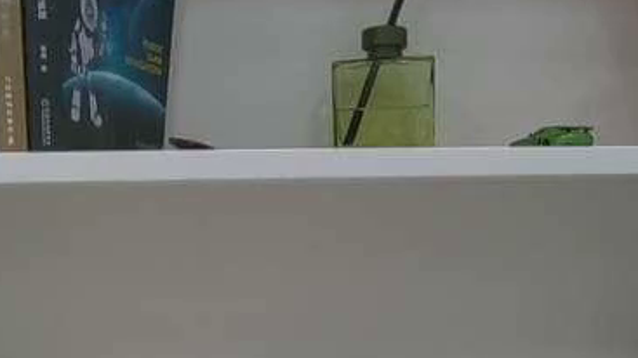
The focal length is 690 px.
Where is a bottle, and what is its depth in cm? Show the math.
Location: (398, 117)
Edge pixels: (332, 87), (433, 85)
Size in the image = √((433 - 332)² + (87 - 85)²) = 101 px
Real size ≈ 8.7 cm
Distance = focal length × real size / size in the image = 690 × 8.7 / 101 = 59.4 cm
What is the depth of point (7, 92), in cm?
44.8
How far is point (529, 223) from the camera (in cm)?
68.8
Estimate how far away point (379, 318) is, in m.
0.684
